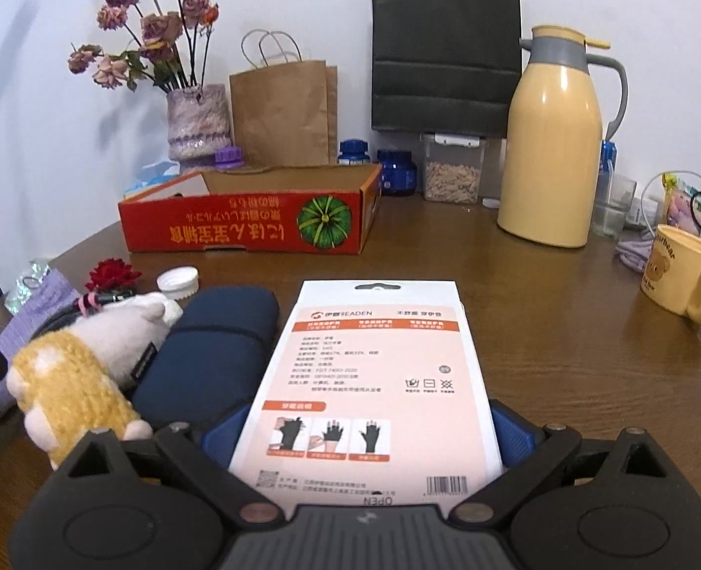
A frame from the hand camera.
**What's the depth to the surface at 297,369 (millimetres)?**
138 millimetres.

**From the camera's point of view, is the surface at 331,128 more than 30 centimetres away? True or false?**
True.

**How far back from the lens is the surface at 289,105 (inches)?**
24.3 inches.

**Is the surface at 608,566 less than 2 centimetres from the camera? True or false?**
False.

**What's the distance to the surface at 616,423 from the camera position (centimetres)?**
16.3 centimetres.

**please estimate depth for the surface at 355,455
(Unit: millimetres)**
101 millimetres.

